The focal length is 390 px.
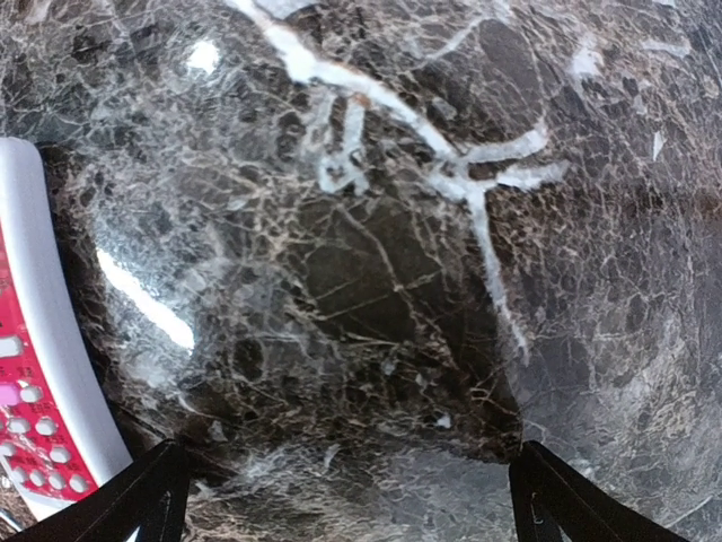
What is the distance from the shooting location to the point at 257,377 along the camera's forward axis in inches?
3.54

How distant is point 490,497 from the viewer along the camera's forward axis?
10.0cm

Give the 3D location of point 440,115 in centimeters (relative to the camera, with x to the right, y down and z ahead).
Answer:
(2.0, -3.4, 7.8)

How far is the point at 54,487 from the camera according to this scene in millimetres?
79

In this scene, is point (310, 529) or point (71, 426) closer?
point (71, 426)

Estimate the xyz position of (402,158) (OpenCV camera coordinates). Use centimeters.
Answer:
(1.1, -2.4, 8.0)

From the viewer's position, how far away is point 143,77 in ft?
0.246

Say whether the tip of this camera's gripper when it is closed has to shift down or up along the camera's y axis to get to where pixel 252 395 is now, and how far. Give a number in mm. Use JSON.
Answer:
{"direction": "up", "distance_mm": 21}

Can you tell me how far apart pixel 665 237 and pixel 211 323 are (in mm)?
124

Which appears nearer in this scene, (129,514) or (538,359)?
(129,514)

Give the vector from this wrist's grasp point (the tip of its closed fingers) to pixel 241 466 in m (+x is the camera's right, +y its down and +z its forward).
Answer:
(-0.031, 0.002, 0.002)

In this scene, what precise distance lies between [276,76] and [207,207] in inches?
1.29

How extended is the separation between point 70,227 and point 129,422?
0.057 meters

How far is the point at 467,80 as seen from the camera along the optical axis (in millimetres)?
76

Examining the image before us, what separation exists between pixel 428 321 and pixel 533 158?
0.148 ft

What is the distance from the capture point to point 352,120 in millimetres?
78

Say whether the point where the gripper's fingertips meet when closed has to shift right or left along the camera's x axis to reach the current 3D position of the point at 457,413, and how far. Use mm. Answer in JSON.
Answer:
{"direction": "right", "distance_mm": 27}

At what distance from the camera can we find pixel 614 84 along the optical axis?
0.076 meters

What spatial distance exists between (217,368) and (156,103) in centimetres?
6.5

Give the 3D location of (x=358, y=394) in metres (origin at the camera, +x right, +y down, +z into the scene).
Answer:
(0.002, 0.030, 0.091)

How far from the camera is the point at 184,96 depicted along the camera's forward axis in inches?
3.00

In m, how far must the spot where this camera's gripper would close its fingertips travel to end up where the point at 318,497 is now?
0.017

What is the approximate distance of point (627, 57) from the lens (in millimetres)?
74

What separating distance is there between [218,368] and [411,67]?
0.274 feet

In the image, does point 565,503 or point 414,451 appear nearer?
point 565,503
